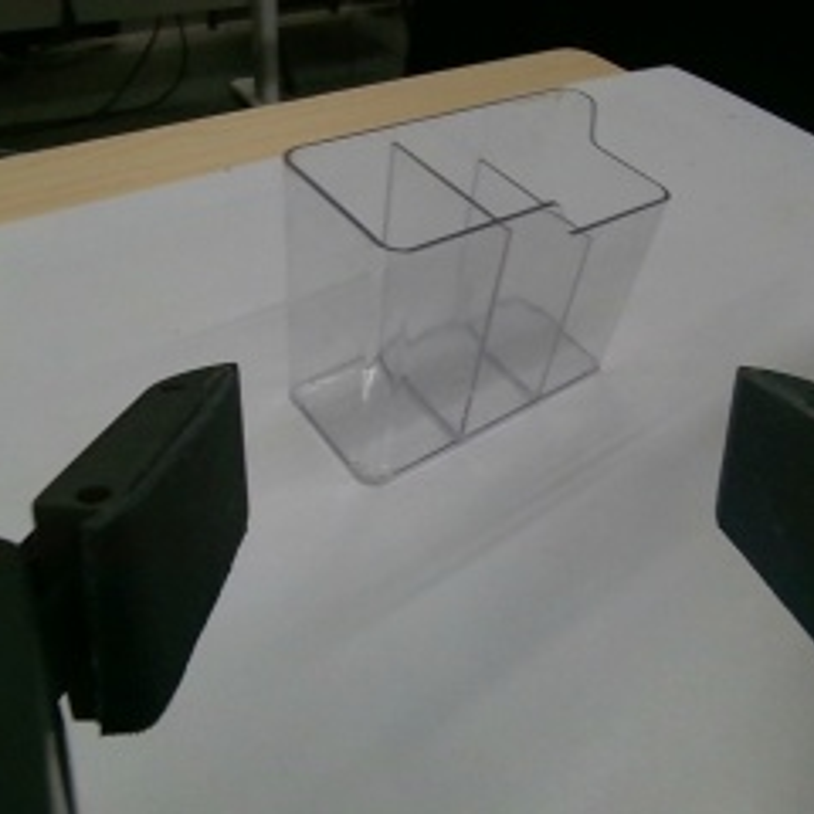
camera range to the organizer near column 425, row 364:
9 in.
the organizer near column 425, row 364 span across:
5 in.
